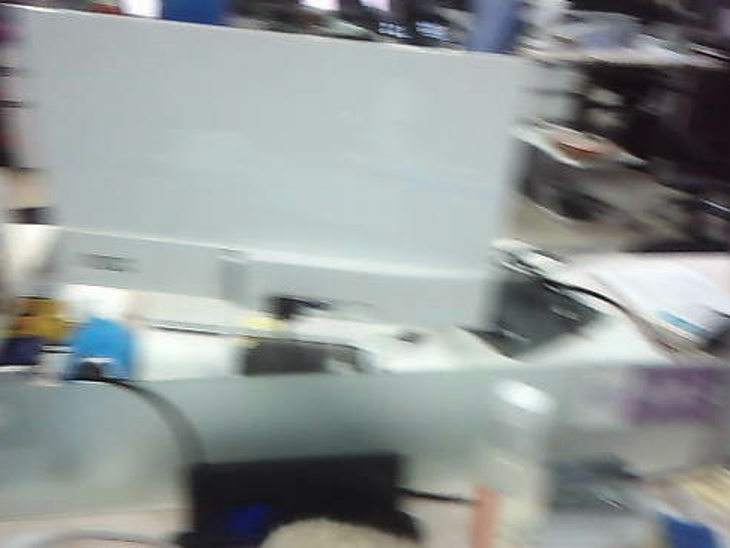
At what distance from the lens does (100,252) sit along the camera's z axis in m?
0.819

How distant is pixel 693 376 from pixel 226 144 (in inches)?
22.74

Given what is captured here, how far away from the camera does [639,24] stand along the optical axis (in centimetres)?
547.0

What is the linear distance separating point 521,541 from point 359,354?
1.080ft

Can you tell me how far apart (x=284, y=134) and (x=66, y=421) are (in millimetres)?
375

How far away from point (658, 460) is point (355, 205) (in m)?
0.474

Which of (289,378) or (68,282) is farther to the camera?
(68,282)

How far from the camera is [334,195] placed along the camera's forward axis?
0.777 m

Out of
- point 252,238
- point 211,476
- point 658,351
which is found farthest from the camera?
point 658,351

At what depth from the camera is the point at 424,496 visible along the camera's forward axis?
2.540 ft

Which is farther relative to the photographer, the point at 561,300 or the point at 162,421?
the point at 561,300

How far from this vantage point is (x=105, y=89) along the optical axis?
73.2 centimetres

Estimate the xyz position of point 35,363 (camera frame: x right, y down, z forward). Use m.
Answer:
(-0.430, 0.116, 0.866)

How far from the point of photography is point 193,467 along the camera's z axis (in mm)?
660

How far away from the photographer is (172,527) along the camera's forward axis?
698 millimetres

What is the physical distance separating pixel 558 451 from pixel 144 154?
1.908 feet

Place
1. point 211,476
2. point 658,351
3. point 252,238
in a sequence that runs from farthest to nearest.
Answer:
point 658,351, point 252,238, point 211,476

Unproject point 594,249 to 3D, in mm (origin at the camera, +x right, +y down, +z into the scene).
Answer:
(1185, -126, 3588)

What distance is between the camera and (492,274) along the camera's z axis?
823mm

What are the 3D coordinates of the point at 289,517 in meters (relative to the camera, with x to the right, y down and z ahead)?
(-0.079, 0.254, 0.700)

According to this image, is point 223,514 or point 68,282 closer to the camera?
point 223,514

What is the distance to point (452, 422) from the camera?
742 millimetres

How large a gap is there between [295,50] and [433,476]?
49.2cm
